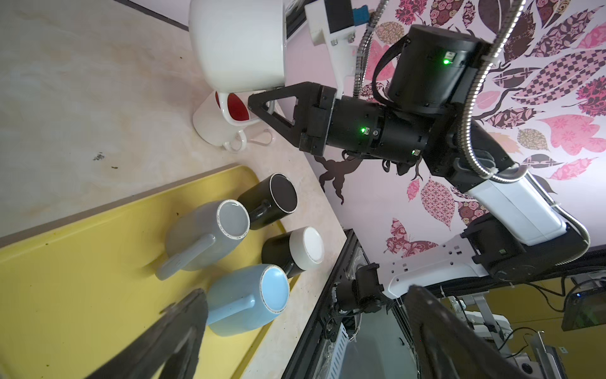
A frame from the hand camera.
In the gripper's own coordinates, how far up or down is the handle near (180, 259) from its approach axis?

The gripper's vertical error to the handle near (180, 259), expressed in its own frame, is 10.2 centimeters down.

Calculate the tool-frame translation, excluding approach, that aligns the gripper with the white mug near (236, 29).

It's 6.3 centimeters left and 11.7 centimeters up in the gripper's frame.

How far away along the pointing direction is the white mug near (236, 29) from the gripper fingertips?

Looks like 17.1 centimeters.

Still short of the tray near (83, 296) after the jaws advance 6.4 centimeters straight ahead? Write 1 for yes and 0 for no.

1

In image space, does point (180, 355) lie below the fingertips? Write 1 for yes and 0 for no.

1.

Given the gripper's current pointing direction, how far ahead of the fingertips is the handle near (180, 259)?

12.2 centimeters from the fingertips.

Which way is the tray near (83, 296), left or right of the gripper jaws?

Pretty sure it's left.

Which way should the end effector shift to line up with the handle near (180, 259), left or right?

It's left for the handle near (180, 259).

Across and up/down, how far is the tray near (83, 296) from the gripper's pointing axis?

To center the tray near (83, 296) on the tool axis, the gripper moves 22.8 centimeters left and 10.9 centimeters down.

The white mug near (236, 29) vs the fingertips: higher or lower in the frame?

In the frame, the white mug near (236, 29) appears higher than the fingertips.

